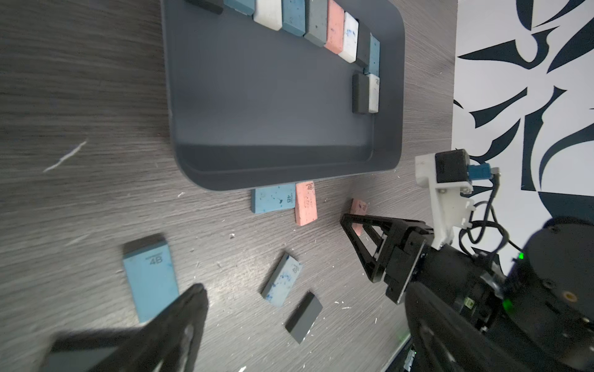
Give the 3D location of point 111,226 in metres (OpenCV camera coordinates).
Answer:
(-0.122, 0.029, 0.133)

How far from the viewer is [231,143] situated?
175mm

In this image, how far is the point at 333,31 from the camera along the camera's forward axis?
0.225 m

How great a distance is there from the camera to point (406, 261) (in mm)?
190

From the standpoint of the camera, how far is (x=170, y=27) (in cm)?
14.3

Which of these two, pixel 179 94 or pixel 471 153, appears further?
pixel 471 153

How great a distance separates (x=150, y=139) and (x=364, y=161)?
248 millimetres

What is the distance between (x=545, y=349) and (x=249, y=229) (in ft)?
0.737

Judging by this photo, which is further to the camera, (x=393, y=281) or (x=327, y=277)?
(x=327, y=277)

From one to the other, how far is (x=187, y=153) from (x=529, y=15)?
0.738 meters

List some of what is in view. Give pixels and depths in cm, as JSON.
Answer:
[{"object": "light blue eraser", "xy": [151, 276], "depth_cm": 14.0}]

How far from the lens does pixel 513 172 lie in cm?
50.9

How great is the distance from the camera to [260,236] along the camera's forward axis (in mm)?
202

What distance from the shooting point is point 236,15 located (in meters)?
0.170

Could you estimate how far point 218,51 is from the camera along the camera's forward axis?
0.163 metres

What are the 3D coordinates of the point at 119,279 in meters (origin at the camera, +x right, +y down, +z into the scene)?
(-0.121, 0.062, 0.137)

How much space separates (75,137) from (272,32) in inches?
6.45

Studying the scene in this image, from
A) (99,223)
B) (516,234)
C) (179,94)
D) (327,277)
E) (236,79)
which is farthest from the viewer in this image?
(516,234)
